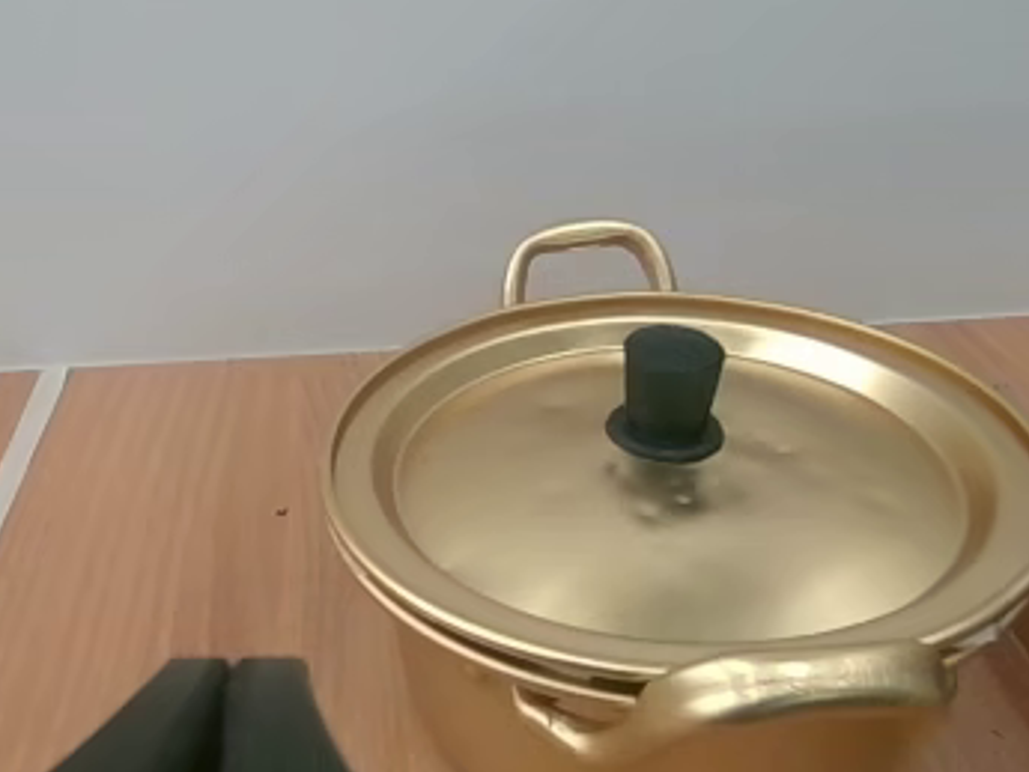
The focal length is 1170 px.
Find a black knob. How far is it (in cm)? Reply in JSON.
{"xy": [672, 362], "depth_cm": 26.5}
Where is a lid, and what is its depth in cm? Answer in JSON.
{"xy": [639, 481], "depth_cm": 26.6}
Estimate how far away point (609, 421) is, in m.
0.28
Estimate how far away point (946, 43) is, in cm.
43.0
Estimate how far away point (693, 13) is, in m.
0.43
